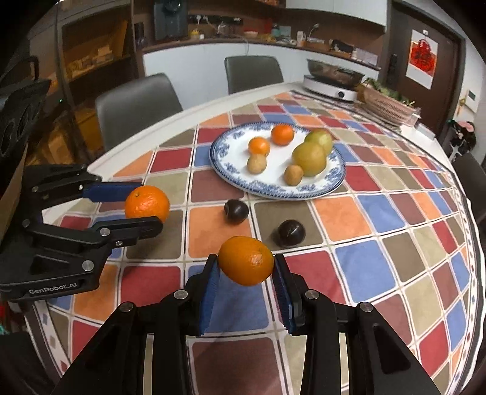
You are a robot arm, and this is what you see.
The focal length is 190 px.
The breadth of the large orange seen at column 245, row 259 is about 3 cm.
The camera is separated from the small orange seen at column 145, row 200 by 13 cm.
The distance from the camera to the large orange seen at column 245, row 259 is 10 cm.
